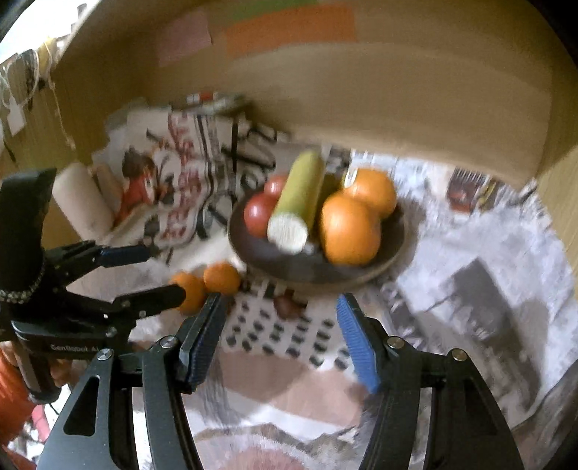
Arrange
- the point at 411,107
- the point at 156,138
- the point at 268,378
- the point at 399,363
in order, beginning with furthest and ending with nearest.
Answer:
the point at 156,138
the point at 411,107
the point at 268,378
the point at 399,363

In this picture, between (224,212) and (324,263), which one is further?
(224,212)

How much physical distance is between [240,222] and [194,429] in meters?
0.210

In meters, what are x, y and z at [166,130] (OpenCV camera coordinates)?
(-0.177, -0.155, 0.278)

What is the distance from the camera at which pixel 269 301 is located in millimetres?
196

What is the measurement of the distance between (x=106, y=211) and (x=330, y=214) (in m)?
0.402

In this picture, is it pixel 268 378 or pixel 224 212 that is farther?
pixel 224 212

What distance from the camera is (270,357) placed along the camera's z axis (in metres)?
0.156

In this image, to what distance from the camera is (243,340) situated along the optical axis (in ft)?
0.555

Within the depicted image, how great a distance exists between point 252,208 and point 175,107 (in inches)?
14.28

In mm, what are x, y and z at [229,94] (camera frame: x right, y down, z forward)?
(-101, -243, 334)

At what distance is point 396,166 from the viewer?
31.3 centimetres

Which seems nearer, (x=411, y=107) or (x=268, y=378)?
(x=268, y=378)

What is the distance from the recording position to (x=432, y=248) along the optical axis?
0.210 meters

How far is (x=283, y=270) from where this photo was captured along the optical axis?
0.200 meters

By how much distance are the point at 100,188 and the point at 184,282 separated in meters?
0.320

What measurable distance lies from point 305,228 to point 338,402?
12.8 cm

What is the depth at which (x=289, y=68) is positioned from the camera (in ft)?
0.913

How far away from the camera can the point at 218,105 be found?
0.290 meters

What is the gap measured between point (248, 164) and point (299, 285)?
22.0 cm

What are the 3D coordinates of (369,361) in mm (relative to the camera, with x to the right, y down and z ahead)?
(29, 44, 68)

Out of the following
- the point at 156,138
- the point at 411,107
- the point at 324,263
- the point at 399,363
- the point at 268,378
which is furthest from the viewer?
the point at 156,138

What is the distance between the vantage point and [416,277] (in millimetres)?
190
